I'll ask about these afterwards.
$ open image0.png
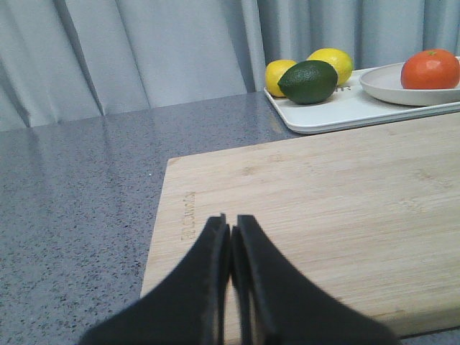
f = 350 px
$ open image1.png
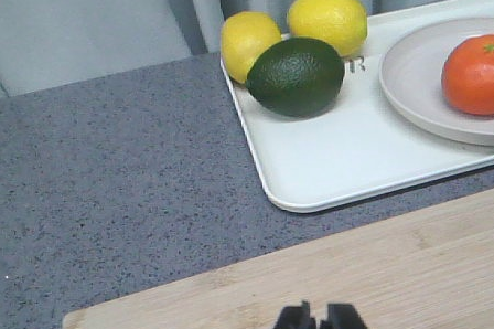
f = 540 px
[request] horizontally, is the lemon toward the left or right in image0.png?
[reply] right
